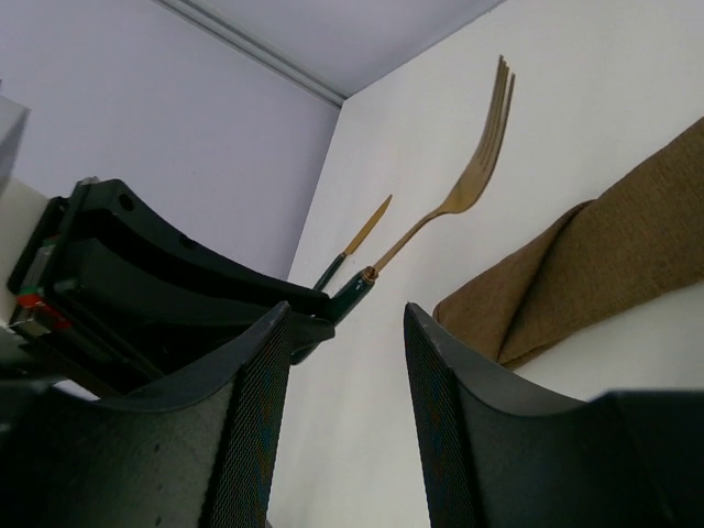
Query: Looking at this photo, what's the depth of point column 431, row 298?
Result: ~18 inches
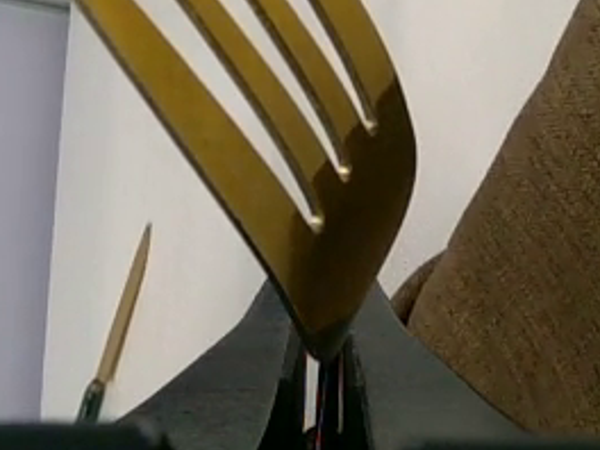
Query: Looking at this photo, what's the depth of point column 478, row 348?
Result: ~7 inches
